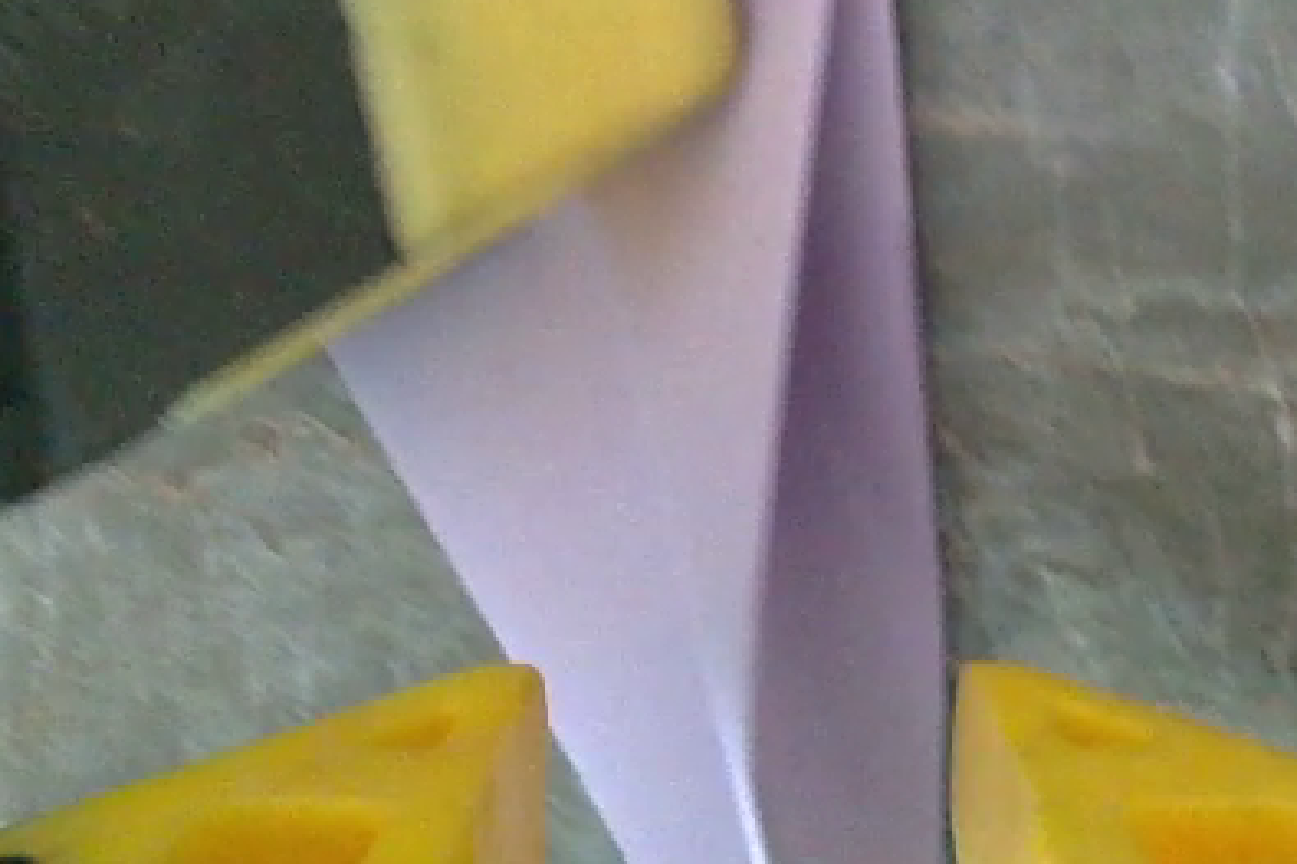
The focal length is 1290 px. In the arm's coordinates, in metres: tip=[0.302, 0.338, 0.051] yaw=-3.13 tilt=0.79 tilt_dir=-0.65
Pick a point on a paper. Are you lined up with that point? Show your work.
Paper: at (651, 418)
Going straight down, the gripper lands at: (974, 620)
Error right in the picture ≈ -0.039 m
Error up in the picture ≈ 0.015 m
Picture right, in the arm's axes = (cos(yaw), sin(yaw)) = (cos(-3.13), sin(-3.13)) = (-1.000, -0.012)
Picture up, in the arm's axes = (-sin(yaw), cos(yaw)) = (0.012, -1.000)
Move = error right × picture right + error up × picture up = -0.039 × (-1.000, -0.012) + 0.015 × (0.012, -1.000) = (0.039, -0.015) m
New position = tip + move = (0.302, 0.338) + (0.039, -0.015) = (0.341, 0.323) m
Length of the move = √(0.039² + (-0.015)²) = 0.042 m
Lined up (within 0.02 m)? 0.042 ≥ 0.02, so no
